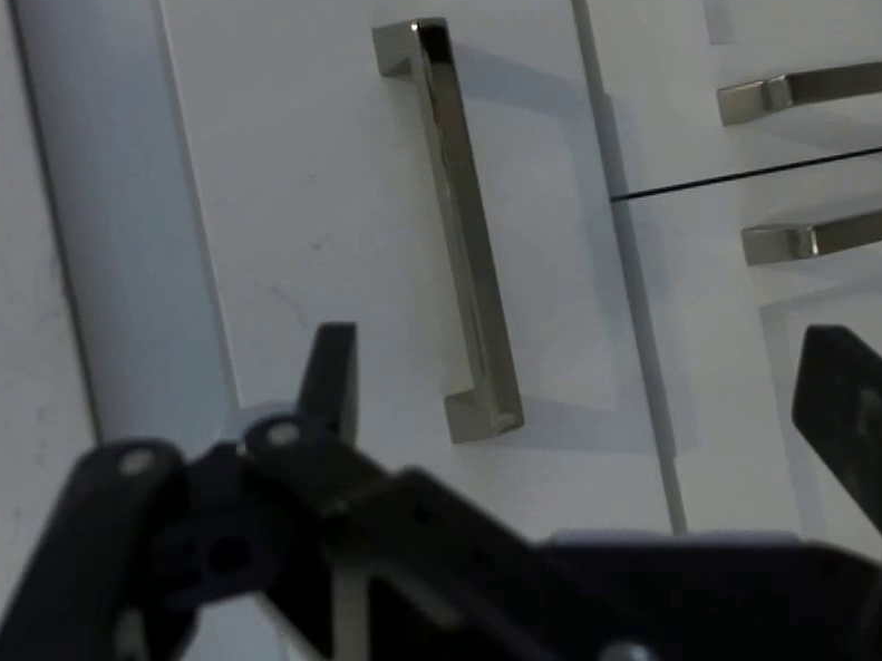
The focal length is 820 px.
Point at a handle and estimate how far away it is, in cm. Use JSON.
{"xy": [482, 408], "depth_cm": 26.9}
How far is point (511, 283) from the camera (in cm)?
30.5
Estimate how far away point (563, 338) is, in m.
0.311
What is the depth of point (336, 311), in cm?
27.8
